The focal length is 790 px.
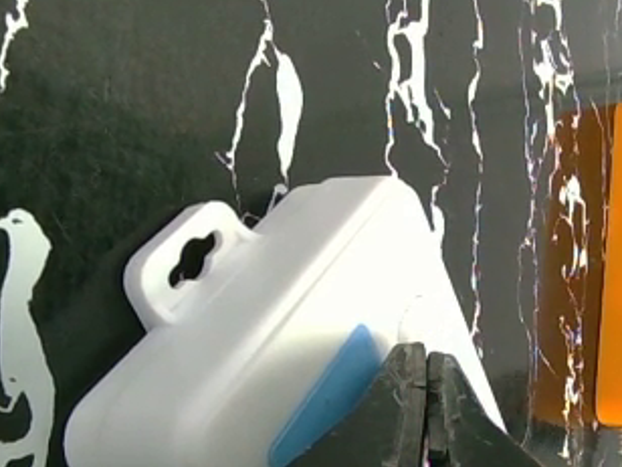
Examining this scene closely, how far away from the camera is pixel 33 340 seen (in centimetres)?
12.8

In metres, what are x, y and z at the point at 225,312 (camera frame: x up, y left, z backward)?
(-0.014, 0.014, -0.139)

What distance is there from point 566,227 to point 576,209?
0.015m

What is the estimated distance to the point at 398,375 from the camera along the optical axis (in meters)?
0.125

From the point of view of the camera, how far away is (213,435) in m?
0.118

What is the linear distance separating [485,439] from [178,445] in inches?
1.81

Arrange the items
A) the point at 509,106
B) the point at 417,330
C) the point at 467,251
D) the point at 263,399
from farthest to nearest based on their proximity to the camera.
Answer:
the point at 509,106 > the point at 467,251 > the point at 417,330 > the point at 263,399

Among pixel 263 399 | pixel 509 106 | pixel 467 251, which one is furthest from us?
pixel 509 106

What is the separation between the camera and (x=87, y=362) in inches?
5.33

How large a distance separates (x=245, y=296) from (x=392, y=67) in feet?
0.319

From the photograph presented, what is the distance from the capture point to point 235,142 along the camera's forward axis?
16.5 centimetres

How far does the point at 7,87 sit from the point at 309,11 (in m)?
0.080

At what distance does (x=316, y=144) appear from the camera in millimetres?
186

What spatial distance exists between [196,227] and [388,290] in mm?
38

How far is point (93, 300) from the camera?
13.7 cm

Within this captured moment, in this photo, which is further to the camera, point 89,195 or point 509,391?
point 509,391

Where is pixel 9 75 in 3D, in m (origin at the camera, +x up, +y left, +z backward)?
(0.024, 0.045, -0.128)

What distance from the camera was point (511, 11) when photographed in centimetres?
27.9

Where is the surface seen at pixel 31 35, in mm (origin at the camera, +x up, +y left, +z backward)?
(31, 43, -132)

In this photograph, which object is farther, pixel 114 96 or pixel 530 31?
pixel 530 31

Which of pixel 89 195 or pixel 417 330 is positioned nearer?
pixel 89 195

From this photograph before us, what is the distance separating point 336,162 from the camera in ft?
0.629

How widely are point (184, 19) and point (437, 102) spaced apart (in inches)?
3.83
